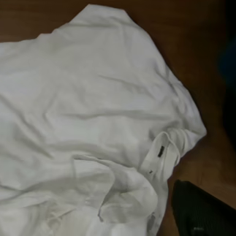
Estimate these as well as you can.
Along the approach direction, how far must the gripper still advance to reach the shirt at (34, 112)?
0.237 m

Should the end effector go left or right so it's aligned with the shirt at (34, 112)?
left

